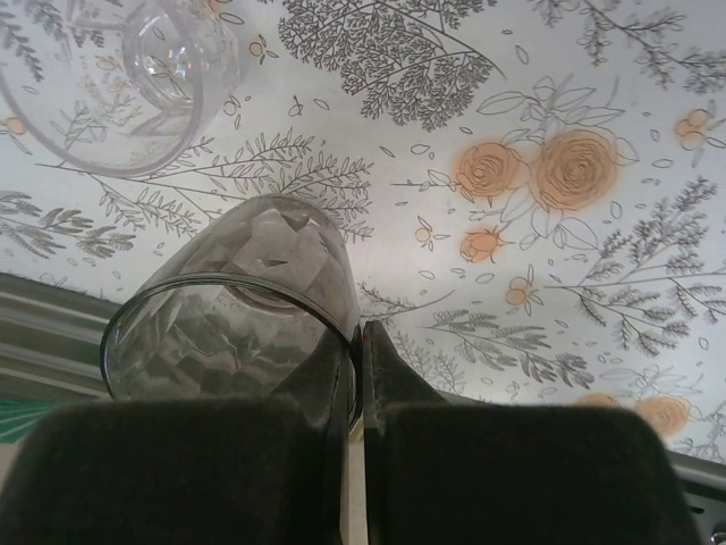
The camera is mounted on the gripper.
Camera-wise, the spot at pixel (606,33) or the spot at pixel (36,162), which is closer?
the spot at pixel (606,33)
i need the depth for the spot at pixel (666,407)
10.9 inches
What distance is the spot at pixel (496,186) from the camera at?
8.5 inches
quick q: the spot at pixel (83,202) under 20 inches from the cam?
yes
